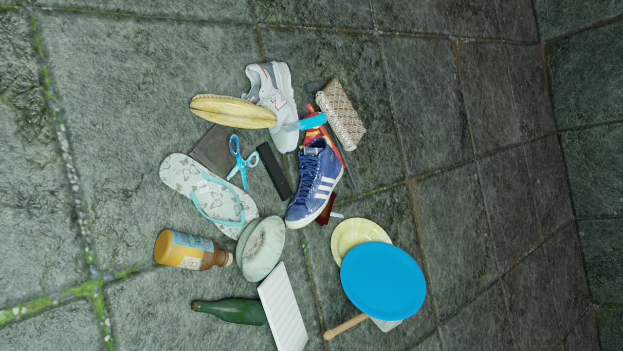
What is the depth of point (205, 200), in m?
0.92
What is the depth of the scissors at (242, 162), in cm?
101.2
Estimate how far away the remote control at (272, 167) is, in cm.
110.0
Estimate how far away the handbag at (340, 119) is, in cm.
122.8
